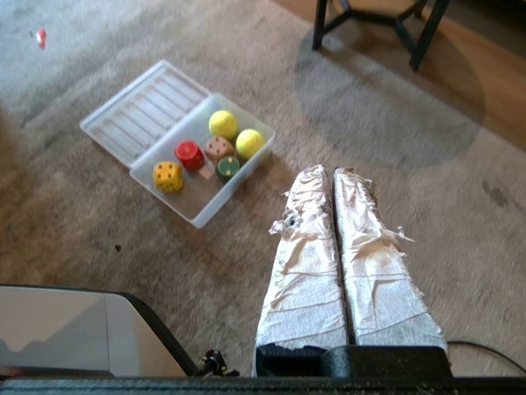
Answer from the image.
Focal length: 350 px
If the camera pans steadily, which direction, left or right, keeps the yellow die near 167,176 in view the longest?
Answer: left
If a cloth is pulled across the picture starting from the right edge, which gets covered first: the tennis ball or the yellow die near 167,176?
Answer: the tennis ball
